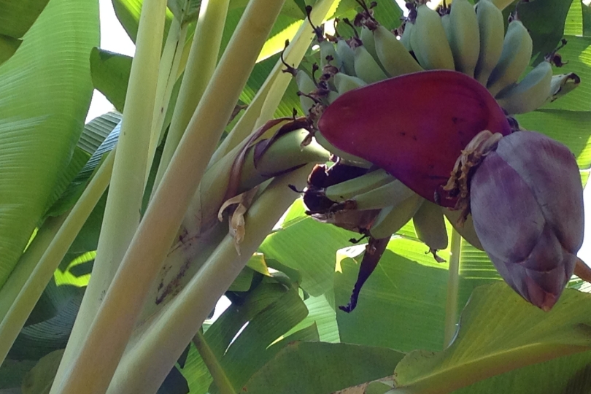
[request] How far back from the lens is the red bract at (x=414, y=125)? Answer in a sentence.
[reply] Seen from the camera, the red bract at (x=414, y=125) lies at a depth of 0.90 metres.
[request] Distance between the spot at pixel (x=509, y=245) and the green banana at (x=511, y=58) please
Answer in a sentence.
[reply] In the real scene, the spot at pixel (x=509, y=245) and the green banana at (x=511, y=58) are separated by 0.28 metres, point to point.
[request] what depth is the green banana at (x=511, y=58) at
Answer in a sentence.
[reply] The green banana at (x=511, y=58) has a depth from the camera of 1.01 metres.
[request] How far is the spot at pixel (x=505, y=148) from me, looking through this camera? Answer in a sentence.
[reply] In this image, the depth of the spot at pixel (x=505, y=148) is roughly 0.88 metres.
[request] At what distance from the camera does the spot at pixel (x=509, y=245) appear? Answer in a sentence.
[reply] The depth of the spot at pixel (x=509, y=245) is 0.85 metres.
